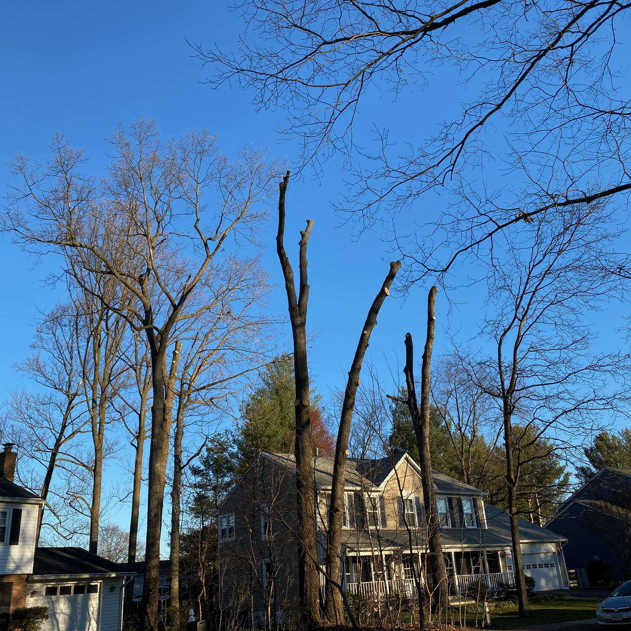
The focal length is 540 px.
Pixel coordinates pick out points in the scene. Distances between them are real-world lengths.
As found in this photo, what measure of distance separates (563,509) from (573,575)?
488cm

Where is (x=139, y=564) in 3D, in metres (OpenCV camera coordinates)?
(-12.90, 18.29, 39.72)

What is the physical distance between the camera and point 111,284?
2109cm

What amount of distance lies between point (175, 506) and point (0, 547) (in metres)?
6.37

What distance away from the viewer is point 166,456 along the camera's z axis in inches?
627

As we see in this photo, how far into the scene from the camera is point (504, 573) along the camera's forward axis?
87.0 feet

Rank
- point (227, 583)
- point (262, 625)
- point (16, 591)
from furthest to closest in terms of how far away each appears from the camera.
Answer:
1. point (227, 583)
2. point (16, 591)
3. point (262, 625)

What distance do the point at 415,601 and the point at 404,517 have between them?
5.65 meters

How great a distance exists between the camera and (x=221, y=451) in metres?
34.2

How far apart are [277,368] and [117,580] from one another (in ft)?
56.8

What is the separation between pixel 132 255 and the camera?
18.1 meters

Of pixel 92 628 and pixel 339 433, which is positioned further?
pixel 92 628

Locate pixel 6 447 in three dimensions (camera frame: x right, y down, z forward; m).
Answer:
(-14.10, 6.01, 24.67)

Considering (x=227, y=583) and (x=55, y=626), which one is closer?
(x=55, y=626)

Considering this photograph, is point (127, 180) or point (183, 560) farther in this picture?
point (183, 560)

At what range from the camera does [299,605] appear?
980 cm

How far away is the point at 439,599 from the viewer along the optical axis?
34.5 ft

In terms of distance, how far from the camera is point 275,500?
13.9m

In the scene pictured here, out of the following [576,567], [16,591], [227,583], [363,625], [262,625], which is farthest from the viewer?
[576,567]

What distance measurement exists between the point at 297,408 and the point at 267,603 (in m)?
4.65

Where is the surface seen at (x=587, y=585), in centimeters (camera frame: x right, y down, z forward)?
(1530, 1519, 3045)

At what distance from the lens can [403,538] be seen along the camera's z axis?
24.9 metres

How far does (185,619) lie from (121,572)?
4433 mm
